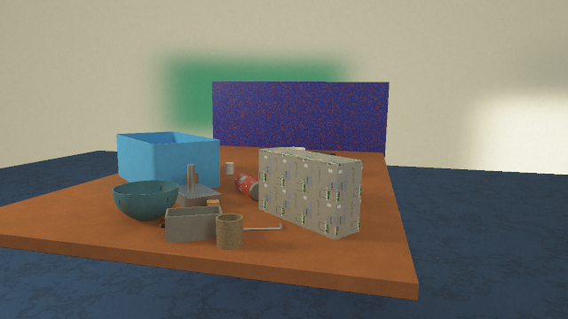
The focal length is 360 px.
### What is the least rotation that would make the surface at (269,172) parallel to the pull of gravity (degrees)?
0

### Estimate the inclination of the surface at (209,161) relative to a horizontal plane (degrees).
90

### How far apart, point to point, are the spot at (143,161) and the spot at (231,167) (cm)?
32.8

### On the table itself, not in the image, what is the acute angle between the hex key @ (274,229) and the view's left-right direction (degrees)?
6

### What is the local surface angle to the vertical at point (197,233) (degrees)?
0

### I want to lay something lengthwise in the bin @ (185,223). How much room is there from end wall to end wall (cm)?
9.7

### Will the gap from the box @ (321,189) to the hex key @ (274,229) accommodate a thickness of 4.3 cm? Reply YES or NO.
NO

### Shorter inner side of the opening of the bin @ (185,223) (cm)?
5.0

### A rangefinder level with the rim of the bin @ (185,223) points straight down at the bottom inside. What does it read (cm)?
4.6

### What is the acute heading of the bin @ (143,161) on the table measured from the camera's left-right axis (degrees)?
51

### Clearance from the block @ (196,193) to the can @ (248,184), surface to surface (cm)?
7.5

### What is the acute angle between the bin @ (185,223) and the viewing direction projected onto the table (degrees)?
76

